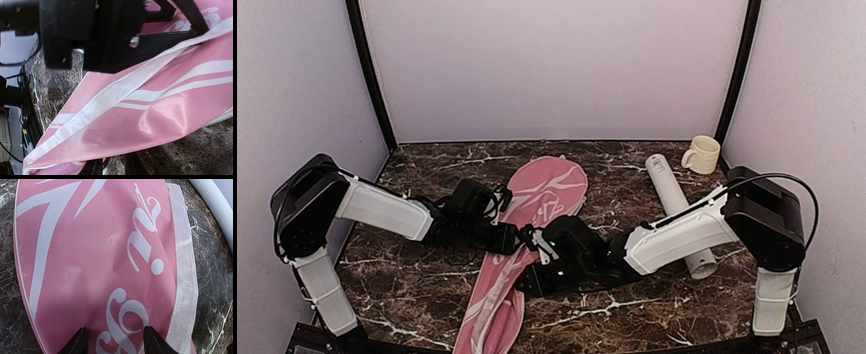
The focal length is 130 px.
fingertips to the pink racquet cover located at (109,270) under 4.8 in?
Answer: Yes.
